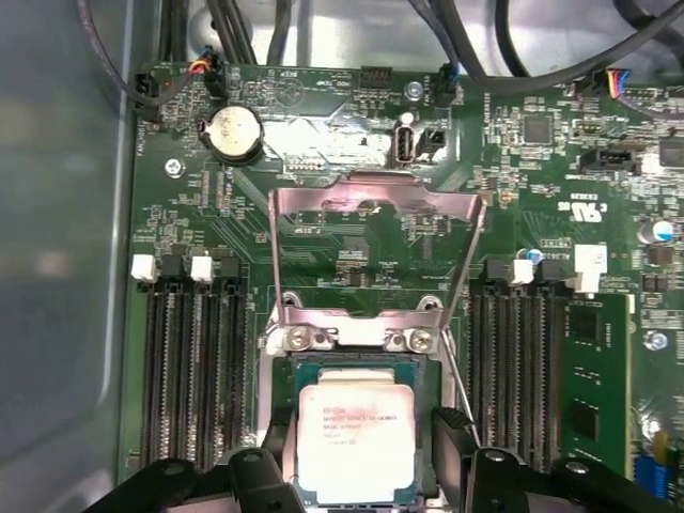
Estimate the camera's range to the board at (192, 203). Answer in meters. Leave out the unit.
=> 0.166
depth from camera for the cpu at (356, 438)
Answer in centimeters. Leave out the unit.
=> 15.5
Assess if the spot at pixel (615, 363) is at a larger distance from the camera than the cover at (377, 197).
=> Nope
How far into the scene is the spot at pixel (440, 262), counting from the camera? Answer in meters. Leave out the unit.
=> 0.169
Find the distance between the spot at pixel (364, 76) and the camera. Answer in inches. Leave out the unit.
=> 6.7
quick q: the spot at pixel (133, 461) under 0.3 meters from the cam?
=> Yep
